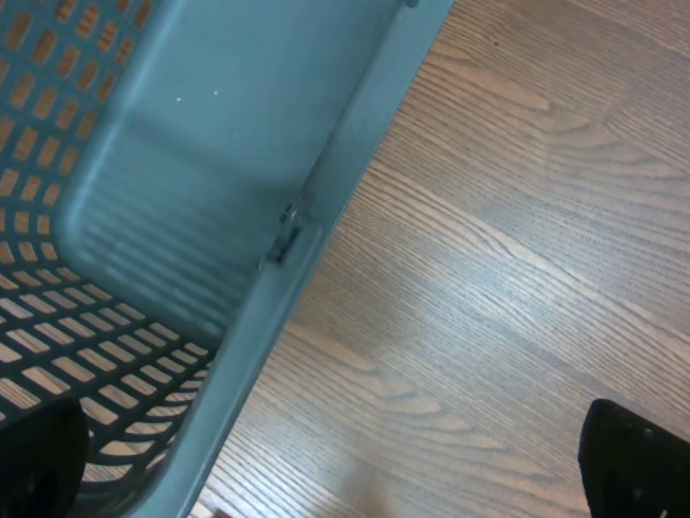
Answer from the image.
- Tell me the distance from the viewpoint to the spot at (654, 65). Answer in centimeters.
- roughly 42.0 cm
- Give the depth of the spot at (102, 134) relative to the camera. Answer in centimeters.
- roughly 44.9 cm
- What is the depth value of the spot at (239, 65), in centimeters?
- roughly 44.5 cm
- From the spot at (654, 65), how far is the spot at (239, 65), in centimeters?
- roughly 37.7 cm
